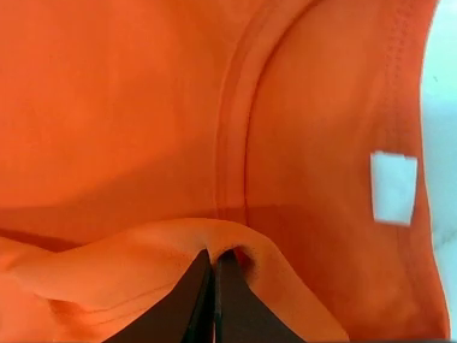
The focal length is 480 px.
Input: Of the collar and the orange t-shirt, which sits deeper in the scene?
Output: The orange t-shirt
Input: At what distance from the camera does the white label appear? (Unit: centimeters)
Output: Around 18 cm
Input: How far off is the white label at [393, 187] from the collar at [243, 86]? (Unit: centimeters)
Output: Around 7 cm
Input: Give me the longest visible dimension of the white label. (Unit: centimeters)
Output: Around 3 cm
